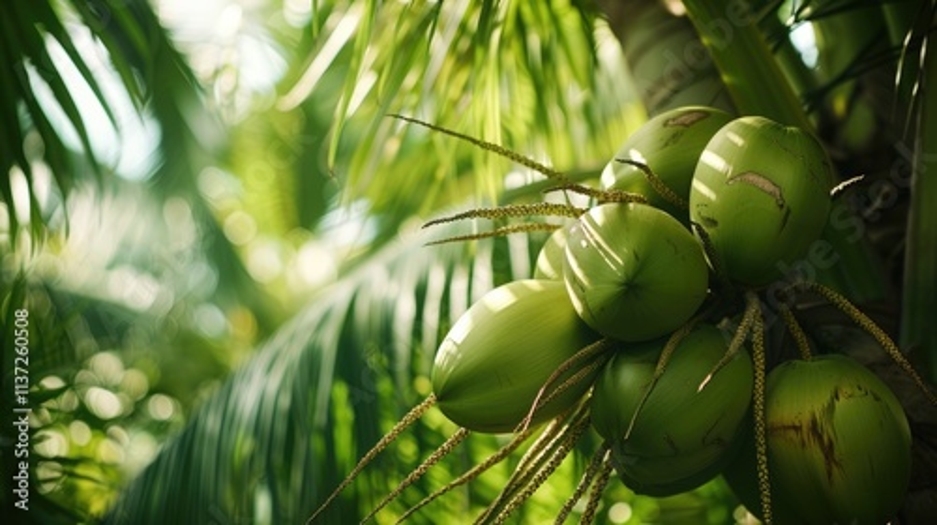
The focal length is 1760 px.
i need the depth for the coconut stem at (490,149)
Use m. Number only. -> 2.34
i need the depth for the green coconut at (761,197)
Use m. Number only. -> 2.31
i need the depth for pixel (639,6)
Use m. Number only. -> 2.96
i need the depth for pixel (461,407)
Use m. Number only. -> 2.31
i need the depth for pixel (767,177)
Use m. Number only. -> 2.32
